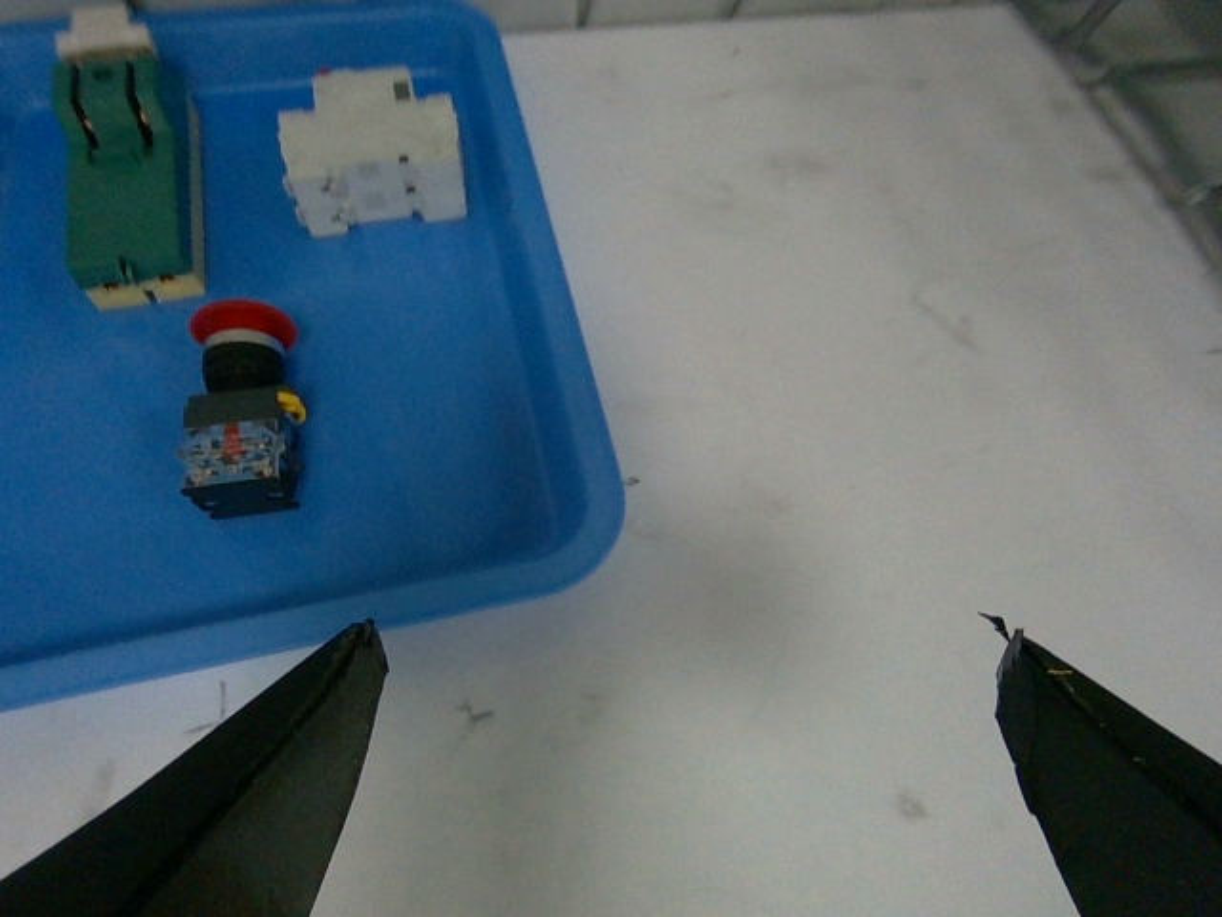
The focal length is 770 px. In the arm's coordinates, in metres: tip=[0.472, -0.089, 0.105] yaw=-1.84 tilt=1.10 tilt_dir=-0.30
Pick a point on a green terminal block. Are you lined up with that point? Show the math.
Green terminal block: at (132, 182)
Where the gripper would land if lowered vertically: (593, 825)
Offset right in the image ≈ -0.202 m
Offset up in the image ≈ 0.232 m
Image right, in the arm's axes = (cos(yaw), sin(yaw)) = (cos(-1.84), sin(-1.84)) = (-0.266, -0.964)
Image up, in the arm's axes = (-sin(yaw), cos(yaw)) = (0.964, -0.266)
Move = offset right · image right + offset up · image up = -0.202 · (-0.266, -0.964) + 0.232 · (0.964, -0.266) = (0.277, 0.133) m
Goal = tip + move = (0.472, -0.089) + (0.277, 0.133) = (0.749, 0.044) m
Distance to move = √(0.277² + 0.133²) = 0.307 m
Lined up (within 0.02 m)? 0.307 ≥ 0.02, so no
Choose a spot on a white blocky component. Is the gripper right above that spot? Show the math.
White blocky component: at (373, 153)
Where the gripper would land if lowered vertically: (593, 825)
Offset right in the image ≈ -0.105 m
Offset up in the image ≈ 0.250 m
Image right, in the arm's axes = (cos(yaw), sin(yaw)) = (cos(-1.84), sin(-1.84)) = (-0.266, -0.964)
Image up, in the arm's axes = (-sin(yaw), cos(yaw)) = (0.964, -0.266)
Move = offset right · image right + offset up · image up = -0.105 · (-0.266, -0.964) + 0.250 · (0.964, -0.266) = (0.269, 0.035) m
Goal = tip + move = (0.472, -0.089) + (0.269, 0.035) = (0.741, -0.054) m
Distance to move = √(0.269² + 0.035²) = 0.271 m
Lined up (within 0.02 m)? 0.271 ≥ 0.02, so no
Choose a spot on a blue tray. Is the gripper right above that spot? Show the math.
Blue tray: at (573, 440)
Where the gripper would land if lowered vertically: (593, 825)
Offset right in the image ≈ -0.013 m
Offset up in the image ≈ 0.123 m
Image right, in the arm's axes = (cos(yaw), sin(yaw)) = (cos(-1.84), sin(-1.84)) = (-0.266, -0.964)
Image up, in the arm's axes = (-sin(yaw), cos(yaw)) = (0.964, -0.266)
Move = offset right · image right + offset up · image up = -0.013 · (-0.266, -0.964) + 0.123 · (0.964, -0.266) = (0.122, -0.020) m
Goal = tip + move = (0.472, -0.089) + (0.122, -0.020) = (0.594, -0.109) m
Distance to move = √(0.122² + (-0.020)²) = 0.124 m
Lined up (within 0.02 m)? 0.124 ≥ 0.02, so no
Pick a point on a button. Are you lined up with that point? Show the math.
Button: at (239, 411)
Where the gripper would land if lowered vertically: (593, 825)
Offset right in the image ≈ -0.132 m
Offset up in the image ≈ 0.124 m
Image right, in the arm's axes = (cos(yaw), sin(yaw)) = (cos(-1.84), sin(-1.84)) = (-0.266, -0.964)
Image up, in the arm's axes = (-sin(yaw), cos(yaw)) = (0.964, -0.266)
Move = offset right · image right + offset up · image up = -0.132 · (-0.266, -0.964) + 0.124 · (0.964, -0.266) = (0.155, 0.094) m
Goal = tip + move = (0.472, -0.089) + (0.155, 0.094) = (0.627, 0.005) m
Distance to move = √(0.155² + 0.094²) = 0.181 m
Lined up (within 0.02 m)? 0.181 ≥ 0.02, so no
